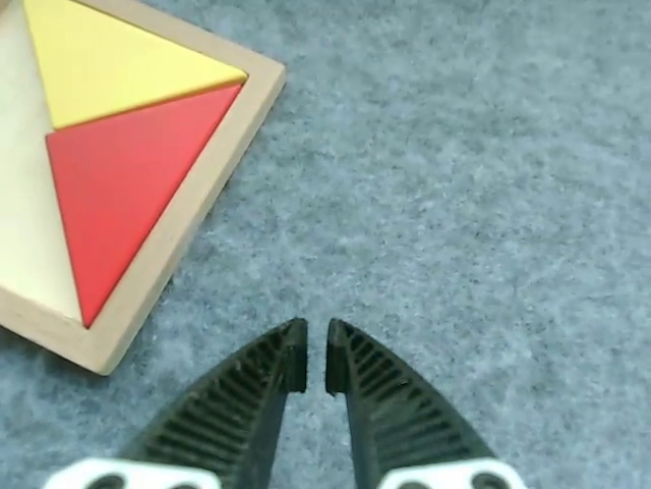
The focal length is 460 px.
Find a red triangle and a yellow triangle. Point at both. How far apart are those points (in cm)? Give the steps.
Red triangle: at (120, 165), depth: about 15.2 cm
Yellow triangle: at (105, 66), depth: about 16.3 cm
Difference across the image: about 3.8 cm
Depth difference = 16.3 - 15.2 = 1.1 cm
Distance = sqrt(difference across the image^2 + depth difference^2) = sqrt(3.8^2 + 1.1^2) = 4.0 cm
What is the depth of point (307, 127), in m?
0.172
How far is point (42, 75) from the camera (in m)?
0.161
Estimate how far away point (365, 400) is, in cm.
9.5
